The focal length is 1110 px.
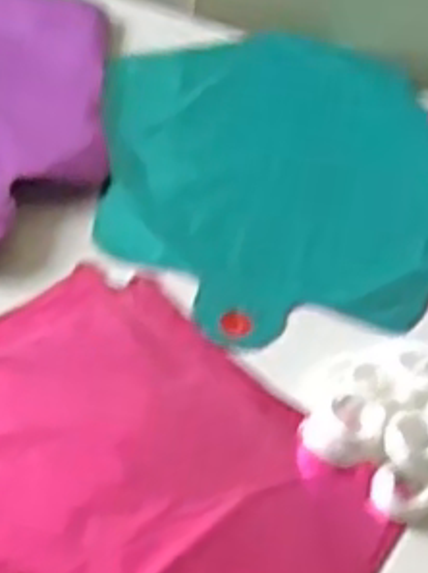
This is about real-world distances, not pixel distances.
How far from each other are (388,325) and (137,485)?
157mm

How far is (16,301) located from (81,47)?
189mm

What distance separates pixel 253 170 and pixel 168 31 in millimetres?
139

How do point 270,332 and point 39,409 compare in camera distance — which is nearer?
point 39,409

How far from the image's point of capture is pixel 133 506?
44.4 centimetres

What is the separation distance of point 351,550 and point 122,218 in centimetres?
20.7

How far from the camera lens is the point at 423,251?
570 millimetres

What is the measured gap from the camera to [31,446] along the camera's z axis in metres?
0.460

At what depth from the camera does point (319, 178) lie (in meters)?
0.599

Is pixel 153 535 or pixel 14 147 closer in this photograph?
pixel 153 535

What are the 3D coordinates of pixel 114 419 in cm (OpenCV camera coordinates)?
(-4.3, 5.8, 47.4)

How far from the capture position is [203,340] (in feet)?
1.689

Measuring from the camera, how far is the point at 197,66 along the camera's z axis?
0.663 metres

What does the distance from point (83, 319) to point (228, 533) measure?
0.127 meters

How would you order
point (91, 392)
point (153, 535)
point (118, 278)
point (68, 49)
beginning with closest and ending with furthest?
1. point (153, 535)
2. point (91, 392)
3. point (118, 278)
4. point (68, 49)

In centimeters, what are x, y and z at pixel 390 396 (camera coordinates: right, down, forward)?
(7.6, 4.8, 48.7)

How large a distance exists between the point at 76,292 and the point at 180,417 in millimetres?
86

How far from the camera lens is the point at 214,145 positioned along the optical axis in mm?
611

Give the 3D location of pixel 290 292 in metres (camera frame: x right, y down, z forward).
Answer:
(0.037, 0.003, 0.542)

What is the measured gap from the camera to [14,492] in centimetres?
44.5

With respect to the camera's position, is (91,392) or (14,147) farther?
(14,147)

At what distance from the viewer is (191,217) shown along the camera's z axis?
1.855 feet

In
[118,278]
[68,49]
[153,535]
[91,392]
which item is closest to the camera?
[153,535]
